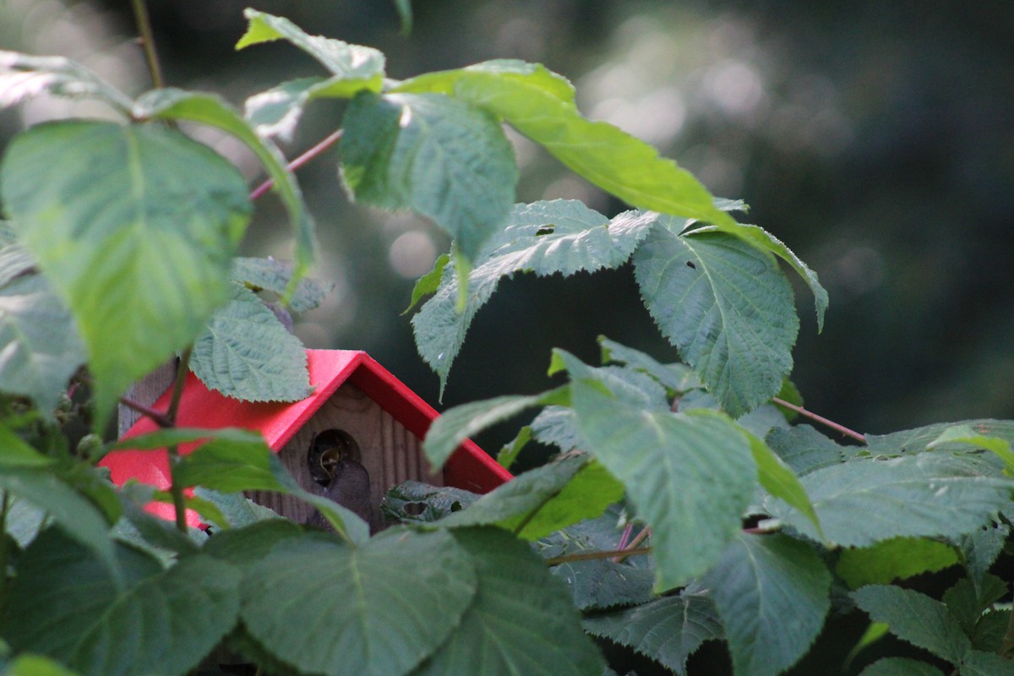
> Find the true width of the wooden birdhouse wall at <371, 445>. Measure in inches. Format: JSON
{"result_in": 4.2}
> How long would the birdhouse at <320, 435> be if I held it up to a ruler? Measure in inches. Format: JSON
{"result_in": 9.1}
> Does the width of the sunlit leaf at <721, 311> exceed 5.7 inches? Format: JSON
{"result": false}
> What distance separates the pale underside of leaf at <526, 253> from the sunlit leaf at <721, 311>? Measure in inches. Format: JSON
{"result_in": 4.1}
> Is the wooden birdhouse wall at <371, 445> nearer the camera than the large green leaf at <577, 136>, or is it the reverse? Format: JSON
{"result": "large green leaf"}
